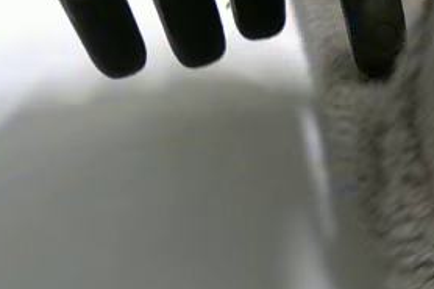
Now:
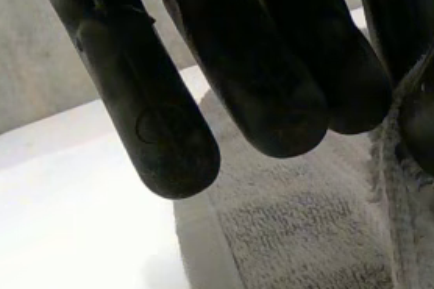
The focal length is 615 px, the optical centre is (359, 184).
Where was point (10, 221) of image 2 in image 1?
out of view
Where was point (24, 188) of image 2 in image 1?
out of view
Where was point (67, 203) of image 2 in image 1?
out of view
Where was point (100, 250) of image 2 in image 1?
out of view
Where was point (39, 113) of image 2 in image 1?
out of view
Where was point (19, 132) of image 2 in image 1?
out of view
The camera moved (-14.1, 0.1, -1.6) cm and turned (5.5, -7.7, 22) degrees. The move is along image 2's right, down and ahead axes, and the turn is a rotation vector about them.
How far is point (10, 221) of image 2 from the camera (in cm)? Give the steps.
Same point in image 1: out of view, so can't triangulate
Estimated depth ≈ 37.1 cm
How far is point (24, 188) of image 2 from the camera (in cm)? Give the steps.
Same point in image 1: out of view, so can't triangulate
Estimated depth ≈ 41.3 cm
